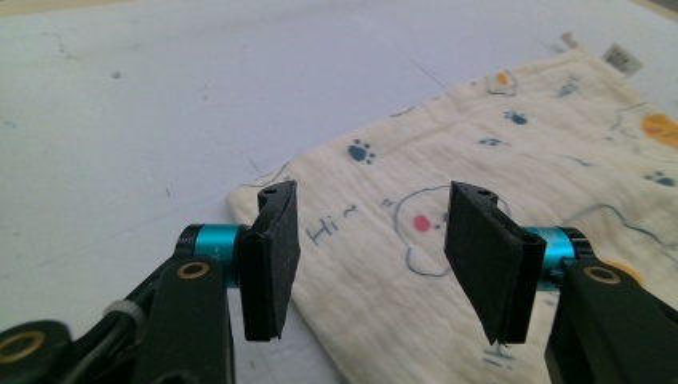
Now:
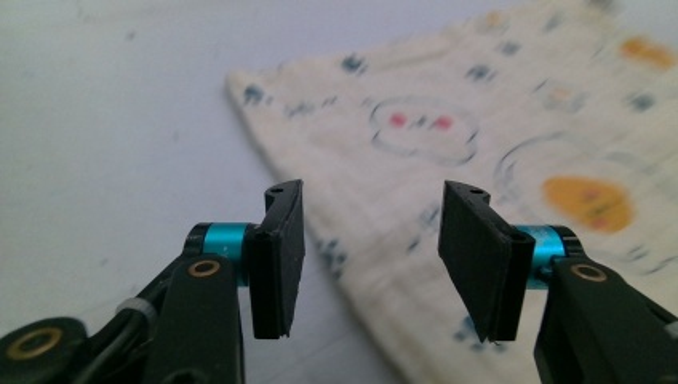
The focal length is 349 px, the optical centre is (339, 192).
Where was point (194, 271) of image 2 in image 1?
on the gripper
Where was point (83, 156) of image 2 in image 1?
[72, 217]
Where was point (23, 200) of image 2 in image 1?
[10, 272]
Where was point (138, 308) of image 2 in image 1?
on the gripper
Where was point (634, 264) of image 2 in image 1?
hidden
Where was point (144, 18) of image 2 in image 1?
[129, 54]
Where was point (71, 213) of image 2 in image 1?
[62, 285]
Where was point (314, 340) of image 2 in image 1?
out of view
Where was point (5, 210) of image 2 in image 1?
out of view
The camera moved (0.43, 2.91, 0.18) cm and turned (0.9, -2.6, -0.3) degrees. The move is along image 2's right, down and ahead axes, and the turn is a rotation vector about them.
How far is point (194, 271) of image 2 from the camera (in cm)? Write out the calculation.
In image 1: it moves with the camera, so can't triangulate
Depth: about 6.7 cm
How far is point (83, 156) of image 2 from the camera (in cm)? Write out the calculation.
In image 1: (72, 217)
Lens distortion: small
Without the rotation = (72, 217) rotated by (-0.9, 2.6, 0.3) degrees = (96, 220)
Parallax in y = 220 - 156 = 64 px
Pixels from centre = 220 - 192 = 28 px
Depth = (focal length * move down - pixels from centre * move ahead) / parallax = (349 * 2.91 - 28 * 0.18) / 64 = (1015.59 - 5.04) / 64 = 1010.55 / 64 = 15.8 cm
